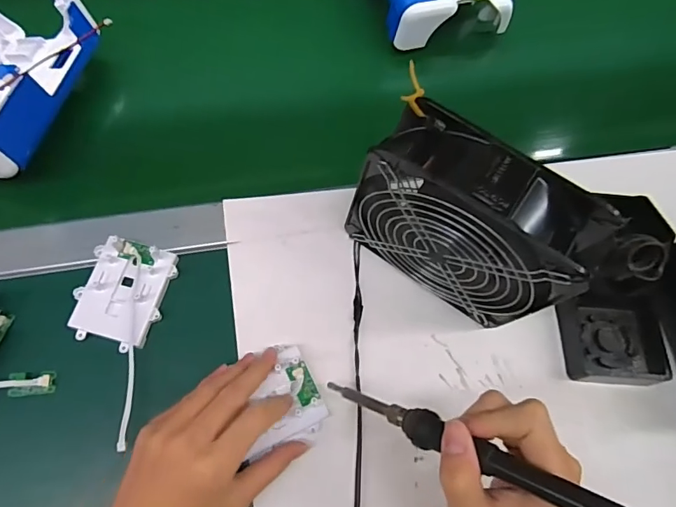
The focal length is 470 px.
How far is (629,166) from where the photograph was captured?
54.8cm

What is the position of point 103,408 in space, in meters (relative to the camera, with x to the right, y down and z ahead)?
(-0.184, 0.120, 0.357)

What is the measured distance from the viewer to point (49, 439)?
13.56 inches

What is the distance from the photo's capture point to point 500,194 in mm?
285

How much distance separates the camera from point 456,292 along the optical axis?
37.6cm

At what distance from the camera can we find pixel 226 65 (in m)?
0.710

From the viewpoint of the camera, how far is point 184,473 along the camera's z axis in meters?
0.277

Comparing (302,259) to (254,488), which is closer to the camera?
(254,488)

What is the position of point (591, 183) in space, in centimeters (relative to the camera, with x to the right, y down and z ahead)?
(29.8, -8.6, 58.2)

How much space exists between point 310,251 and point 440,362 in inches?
5.62

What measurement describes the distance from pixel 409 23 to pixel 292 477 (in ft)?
1.423

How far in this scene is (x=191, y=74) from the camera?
694 millimetres

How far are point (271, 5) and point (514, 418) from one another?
66.7 cm

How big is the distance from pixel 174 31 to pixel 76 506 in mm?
606

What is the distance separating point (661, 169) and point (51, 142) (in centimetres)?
73.0

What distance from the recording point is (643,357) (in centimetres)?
41.1

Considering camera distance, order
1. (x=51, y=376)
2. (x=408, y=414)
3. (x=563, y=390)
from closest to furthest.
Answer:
(x=408, y=414) → (x=51, y=376) → (x=563, y=390)

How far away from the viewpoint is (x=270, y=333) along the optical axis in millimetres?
391

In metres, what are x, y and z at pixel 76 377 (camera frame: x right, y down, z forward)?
(-0.205, 0.096, 0.355)

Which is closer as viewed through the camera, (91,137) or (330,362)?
(330,362)

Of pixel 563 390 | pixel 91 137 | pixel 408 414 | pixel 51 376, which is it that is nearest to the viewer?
pixel 408 414

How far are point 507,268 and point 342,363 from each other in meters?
0.152
